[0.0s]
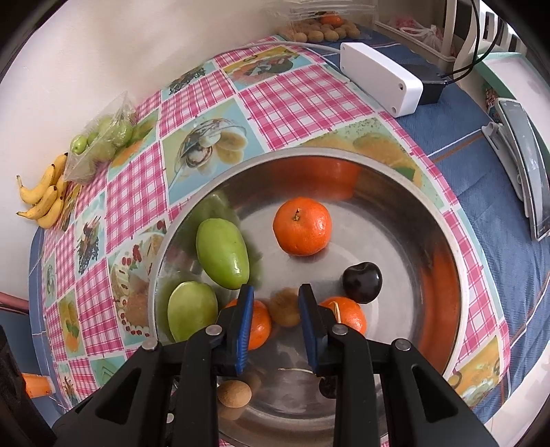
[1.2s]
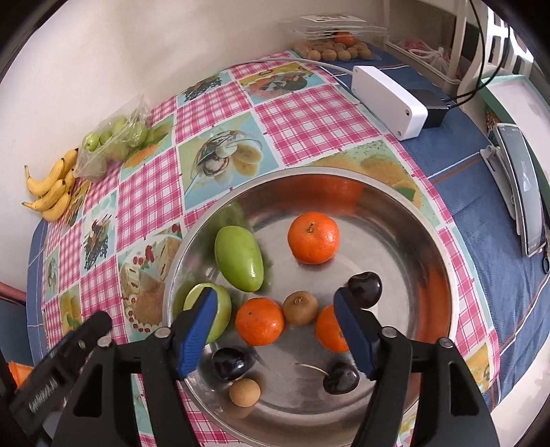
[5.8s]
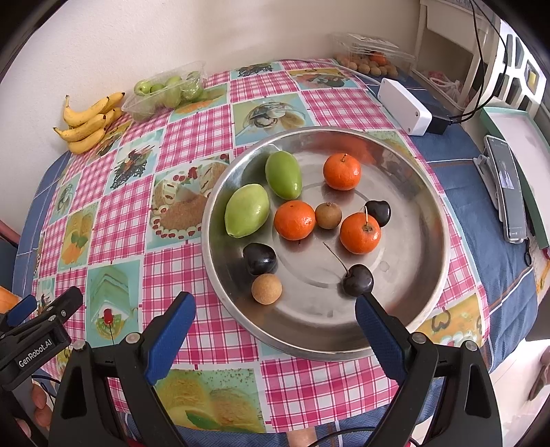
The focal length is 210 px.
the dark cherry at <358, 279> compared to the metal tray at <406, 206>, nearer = the dark cherry
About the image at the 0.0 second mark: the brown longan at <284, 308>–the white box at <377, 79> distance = 9 inches
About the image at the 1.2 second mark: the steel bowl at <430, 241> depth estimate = 5 inches
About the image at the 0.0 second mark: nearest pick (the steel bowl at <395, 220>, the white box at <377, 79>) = the steel bowl
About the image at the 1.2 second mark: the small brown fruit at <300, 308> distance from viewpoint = 6 inches
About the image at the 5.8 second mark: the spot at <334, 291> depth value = 7 inches
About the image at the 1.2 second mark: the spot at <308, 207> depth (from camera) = 7 inches
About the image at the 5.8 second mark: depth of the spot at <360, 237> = 6 inches
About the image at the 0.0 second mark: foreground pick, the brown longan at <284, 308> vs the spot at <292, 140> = the brown longan at <284, 308>
